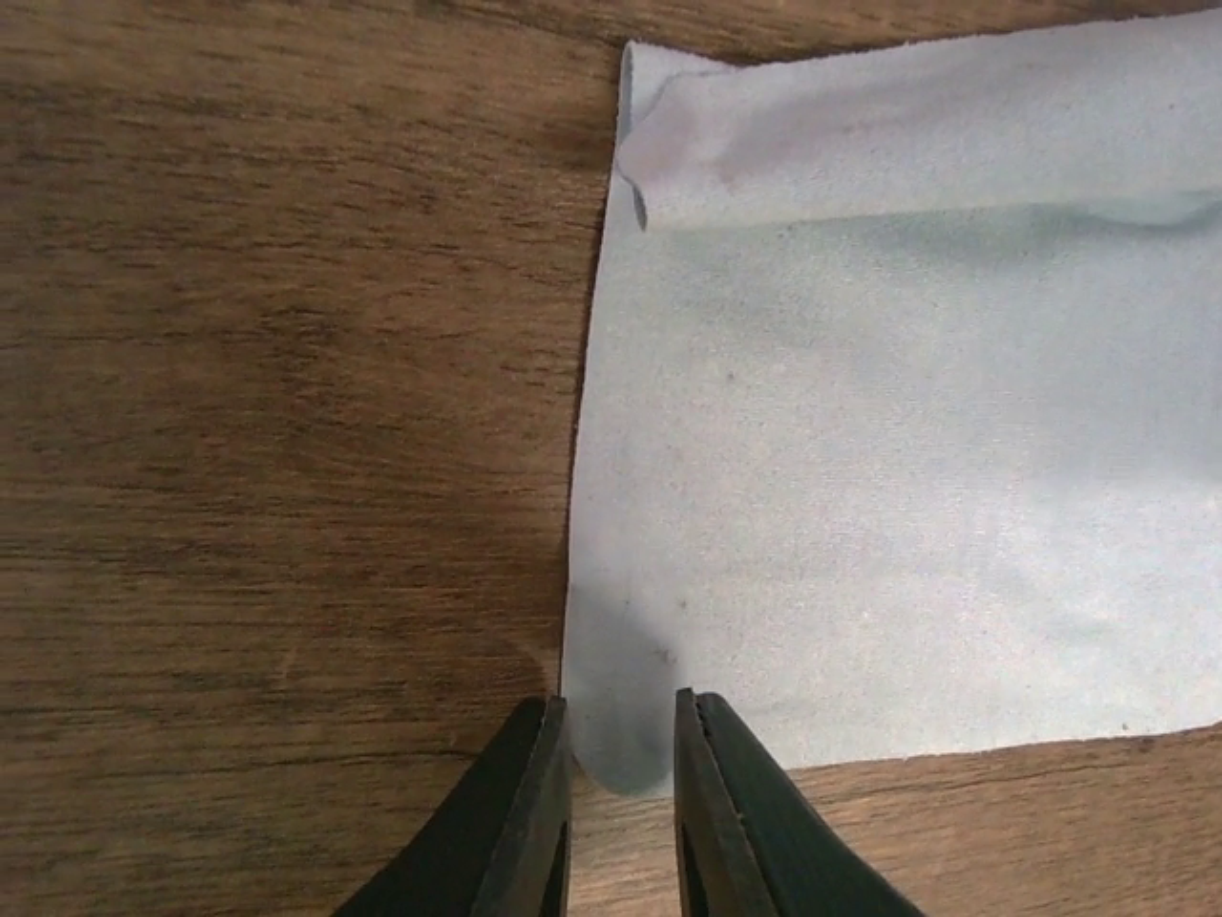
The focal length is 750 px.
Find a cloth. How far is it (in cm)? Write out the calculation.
Location: (898, 476)
Endpoints: (891, 50), (891, 755)
Span in pixels = 755 - 50 = 705 px
True span: about 10.0 cm
Depth = focal length * true span / span in pixels = 750 * 10.0 / 705 = 10.6 cm
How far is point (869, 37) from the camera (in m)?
0.092
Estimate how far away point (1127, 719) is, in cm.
13.0
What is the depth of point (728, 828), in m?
0.062
